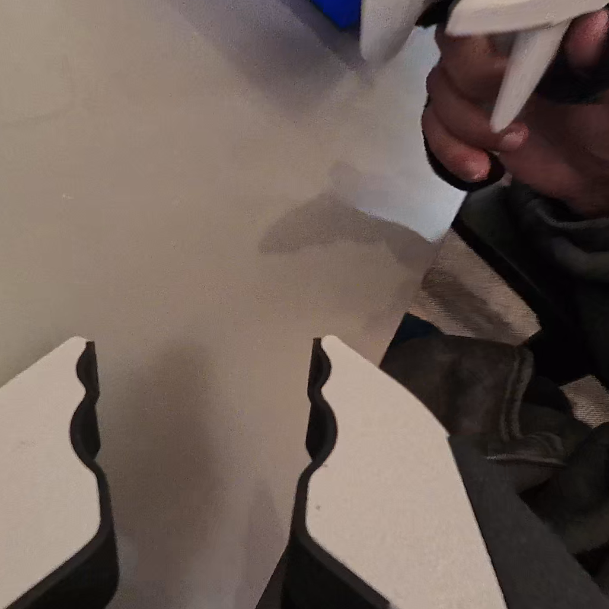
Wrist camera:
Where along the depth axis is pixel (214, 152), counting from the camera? Around 27cm.
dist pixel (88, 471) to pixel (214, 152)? Straight line: 23cm.
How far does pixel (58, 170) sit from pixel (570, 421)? Straight line: 38cm.
